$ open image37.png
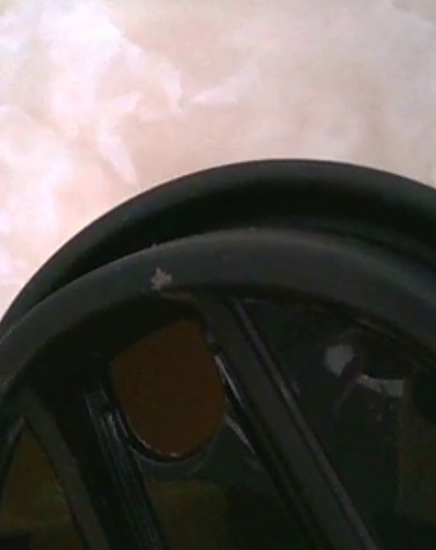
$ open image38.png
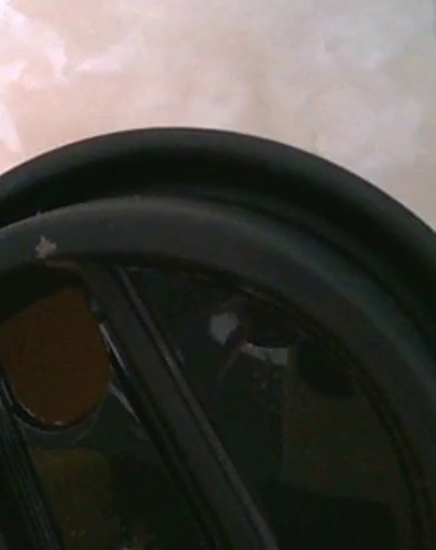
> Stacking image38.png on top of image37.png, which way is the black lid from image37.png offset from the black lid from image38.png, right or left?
Right
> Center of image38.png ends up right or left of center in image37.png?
Right
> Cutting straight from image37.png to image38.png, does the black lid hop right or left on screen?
Left
